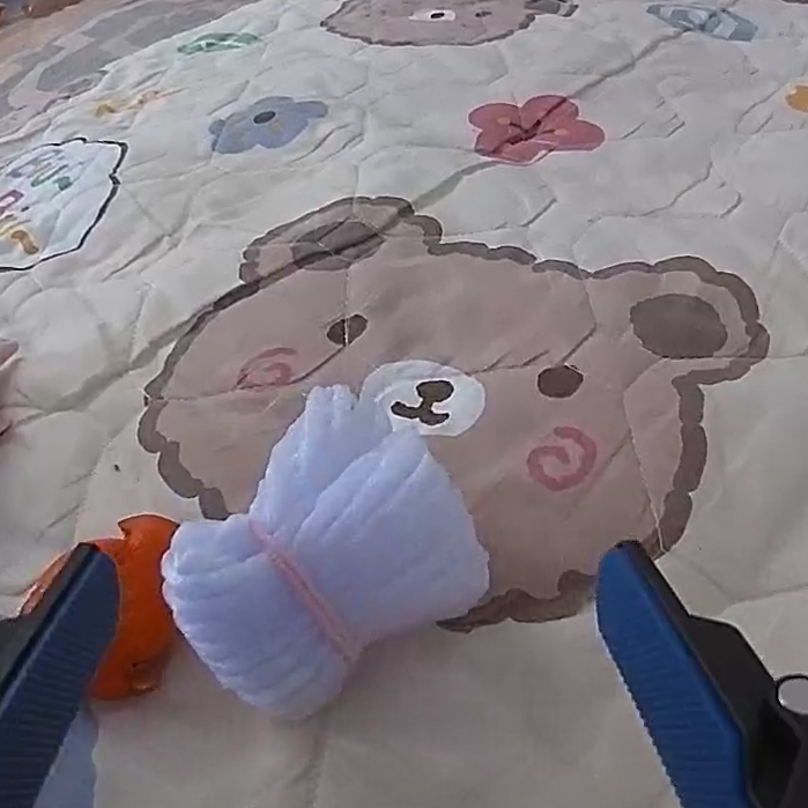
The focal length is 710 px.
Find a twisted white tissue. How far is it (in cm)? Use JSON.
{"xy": [354, 545], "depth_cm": 16.2}
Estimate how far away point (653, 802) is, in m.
0.142
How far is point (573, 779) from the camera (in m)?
0.151
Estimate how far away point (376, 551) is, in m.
0.162
